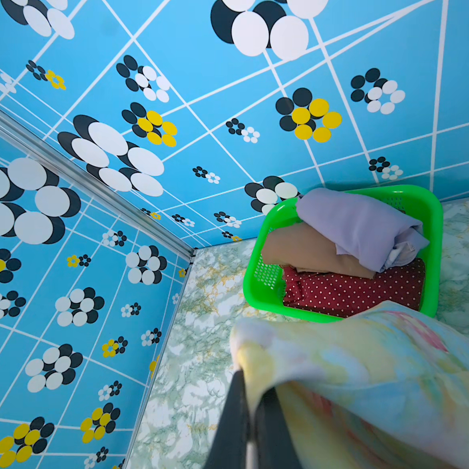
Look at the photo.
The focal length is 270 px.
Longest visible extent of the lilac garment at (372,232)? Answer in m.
roughly 0.232 m
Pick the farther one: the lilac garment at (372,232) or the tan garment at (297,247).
the tan garment
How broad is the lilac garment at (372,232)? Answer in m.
roughly 0.102 m
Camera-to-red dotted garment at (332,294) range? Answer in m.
roughly 0.497 m
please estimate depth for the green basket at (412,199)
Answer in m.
roughly 0.491 m
